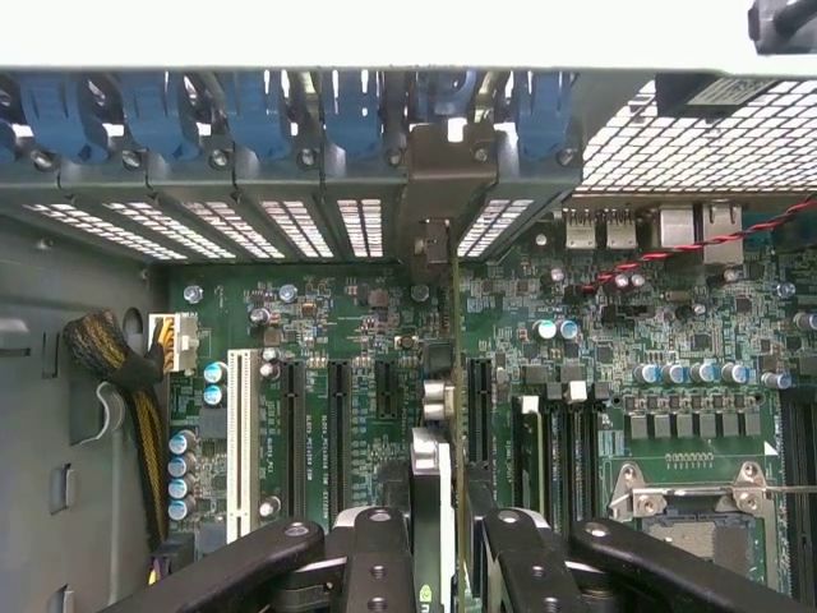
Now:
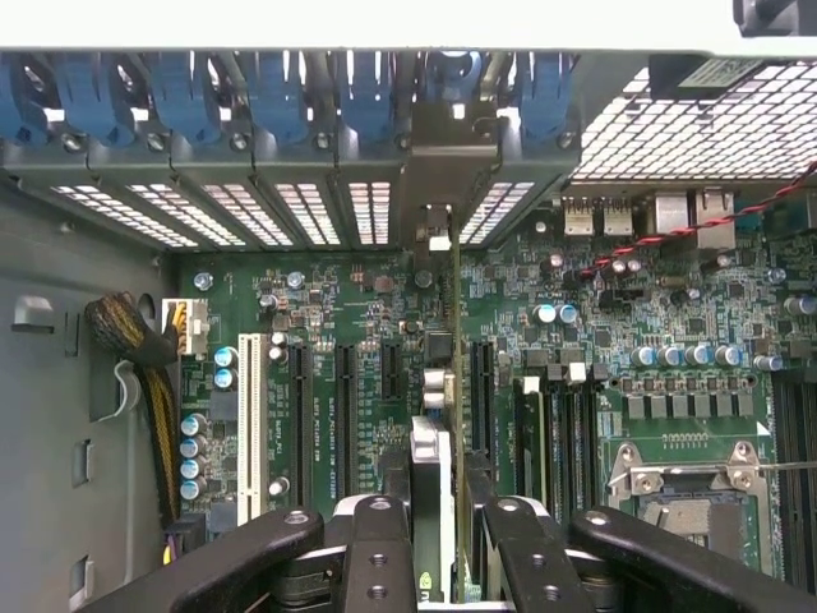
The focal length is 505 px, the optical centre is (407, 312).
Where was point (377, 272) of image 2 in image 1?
[372, 285]
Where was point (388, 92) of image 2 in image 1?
[376, 106]
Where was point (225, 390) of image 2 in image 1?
[214, 406]
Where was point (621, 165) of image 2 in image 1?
[624, 178]
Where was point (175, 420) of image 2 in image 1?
[163, 439]
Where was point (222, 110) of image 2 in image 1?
[201, 126]
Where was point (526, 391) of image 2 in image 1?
[525, 410]
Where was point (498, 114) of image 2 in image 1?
[495, 128]
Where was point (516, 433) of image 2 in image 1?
[514, 452]
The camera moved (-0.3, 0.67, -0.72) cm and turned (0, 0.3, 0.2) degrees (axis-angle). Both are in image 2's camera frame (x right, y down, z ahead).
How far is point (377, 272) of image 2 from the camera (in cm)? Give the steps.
Match in image 1: (372, 285)
Lens distortion: small
With the camera's turn undone = (372, 285) rotated by (0, -0.3, -0.2) degrees = (369, 285)
Shift in y = 285 − 272 = 13 px
Pixels from centre = 285 − 312 = -27 px
Depth = (focal length × move down − pixels from centre × move ahead) / shift = (505 × 0.67 − (-27) × (-0.72)) / 13 = (338.35 − 19.44) / 13 = 318.91 / 13 = 24.5 cm
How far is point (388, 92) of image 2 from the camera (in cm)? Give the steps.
Match in image 1: (376, 106)
Lens distortion: small
With the camera's turn undone = (376, 106) rotated by (0, -0.3, -0.2) degrees = (373, 106)
Shift in x = 373 − 388 = -15 px
Pixels from centre = 373 − 407 = -34 px
Depth = (focal length × move right − pixels from centre × move ahead) / shift = (505 × (-0.3) − (-34) × (-0.72)) / (-15) = (-151.5 − 24.48) / (-15) = -175.98 / (-15) = 11.7 cm
